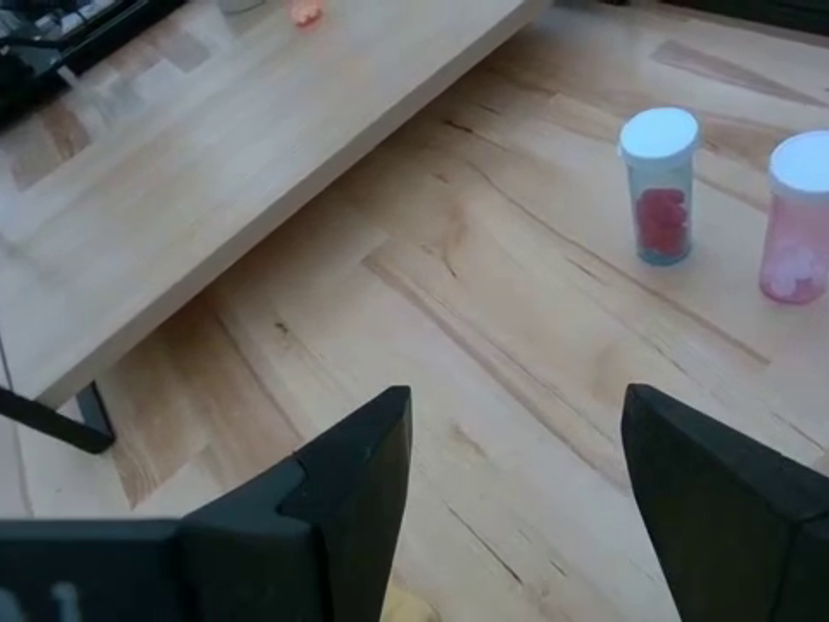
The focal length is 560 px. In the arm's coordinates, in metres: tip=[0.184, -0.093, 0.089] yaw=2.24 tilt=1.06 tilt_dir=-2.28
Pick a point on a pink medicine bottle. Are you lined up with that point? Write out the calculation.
Pink medicine bottle: pixel (819, 170)
Going straight down, the gripper lands at: (604, 551)
Gap right in the picture ≈ 0.088 m
Gap up in the picture ≈ 0.087 m
Picture right, in the arm's axes = (cos(yaw), sin(yaw)) = (cos(2.24), sin(2.24)) = (-0.620, 0.784)
Picture up, in the arm's axes = (-sin(yaw), cos(yaw)) = (-0.784, -0.620)
Move = gap right × picture right + gap up × picture up = 0.088 × (-0.620, 0.784) + 0.087 × (-0.784, -0.620) = (-0.123, 0.015) m
New position = tip + move = (0.184, -0.093) + (-0.123, 0.015) = (0.061, -0.078) m
Distance to move = √((-0.123)² + 0.015²) = 0.124 m
Lined up (within 0.02 m)? 0.124 ≥ 0.02, so no
